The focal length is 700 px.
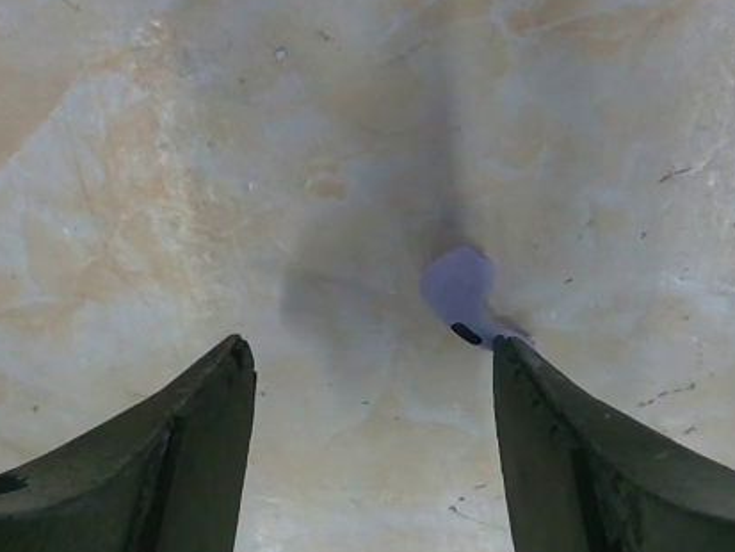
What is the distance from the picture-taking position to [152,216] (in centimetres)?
15.8

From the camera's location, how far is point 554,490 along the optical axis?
0.098 metres

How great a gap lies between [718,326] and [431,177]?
0.072 metres

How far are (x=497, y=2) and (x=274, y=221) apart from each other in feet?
0.213

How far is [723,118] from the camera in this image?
135 mm

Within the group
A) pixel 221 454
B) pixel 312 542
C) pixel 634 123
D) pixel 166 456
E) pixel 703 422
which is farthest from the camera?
pixel 312 542

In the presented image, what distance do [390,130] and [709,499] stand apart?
0.319ft

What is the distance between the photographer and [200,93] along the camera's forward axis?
14.6 cm

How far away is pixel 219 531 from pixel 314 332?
0.189ft

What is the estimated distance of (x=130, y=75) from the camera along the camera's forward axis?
14.6 cm

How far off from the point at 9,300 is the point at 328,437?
86 mm

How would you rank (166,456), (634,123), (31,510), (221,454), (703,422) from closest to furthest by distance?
(31,510) → (166,456) → (221,454) → (634,123) → (703,422)

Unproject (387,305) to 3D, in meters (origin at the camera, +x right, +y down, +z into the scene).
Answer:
(0.004, 0.007, 0.160)

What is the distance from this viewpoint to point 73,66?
0.147 m

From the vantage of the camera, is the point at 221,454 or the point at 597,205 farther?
the point at 597,205

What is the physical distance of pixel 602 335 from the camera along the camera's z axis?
0.514 ft

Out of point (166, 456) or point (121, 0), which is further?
point (121, 0)

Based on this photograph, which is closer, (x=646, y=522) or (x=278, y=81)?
(x=646, y=522)

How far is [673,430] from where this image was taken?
6.45 inches

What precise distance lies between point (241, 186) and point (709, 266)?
10.2cm

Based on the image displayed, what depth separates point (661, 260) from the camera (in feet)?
0.486

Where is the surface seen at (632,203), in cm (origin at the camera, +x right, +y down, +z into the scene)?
(5.5, -1.5, 14.4)

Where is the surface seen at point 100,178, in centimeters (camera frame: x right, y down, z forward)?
(-6.0, -2.2, 15.6)
